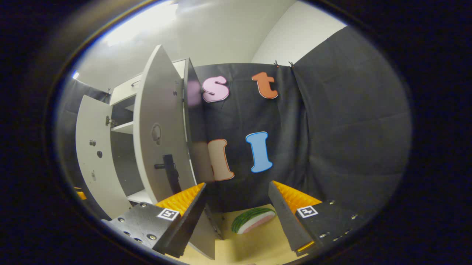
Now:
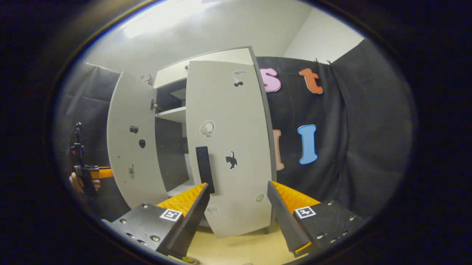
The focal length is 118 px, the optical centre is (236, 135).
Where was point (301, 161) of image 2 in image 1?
[252, 169]
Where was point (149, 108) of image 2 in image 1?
[105, 124]
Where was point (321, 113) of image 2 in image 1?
[274, 119]
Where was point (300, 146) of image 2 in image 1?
[250, 154]
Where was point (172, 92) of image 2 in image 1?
[126, 107]
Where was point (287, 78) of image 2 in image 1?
[237, 84]
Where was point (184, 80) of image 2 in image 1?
[133, 96]
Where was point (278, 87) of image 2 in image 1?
[226, 95]
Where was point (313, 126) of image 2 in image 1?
[264, 132]
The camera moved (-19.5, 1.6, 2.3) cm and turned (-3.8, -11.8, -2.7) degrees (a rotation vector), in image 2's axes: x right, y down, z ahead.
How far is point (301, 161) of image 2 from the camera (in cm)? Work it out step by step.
Same point in image 1: (252, 169)
Lens distortion: too large to triangulate
Depth ≈ 70.9 cm
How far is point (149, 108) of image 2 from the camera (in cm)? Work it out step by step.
Same point in image 1: (105, 124)
Lens distortion: too large to triangulate
Depth ≈ 43.0 cm
